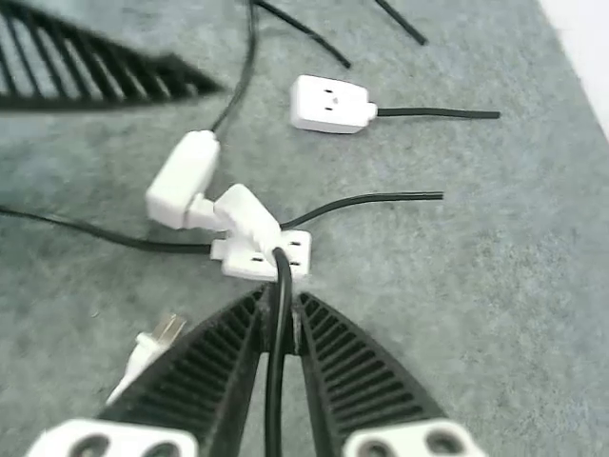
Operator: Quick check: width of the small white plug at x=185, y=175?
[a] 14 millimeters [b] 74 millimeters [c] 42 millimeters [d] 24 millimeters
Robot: [d] 24 millimeters
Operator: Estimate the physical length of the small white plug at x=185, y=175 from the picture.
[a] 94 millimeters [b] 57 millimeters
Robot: [b] 57 millimeters
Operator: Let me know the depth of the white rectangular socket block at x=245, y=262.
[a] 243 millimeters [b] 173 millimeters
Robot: [a] 243 millimeters
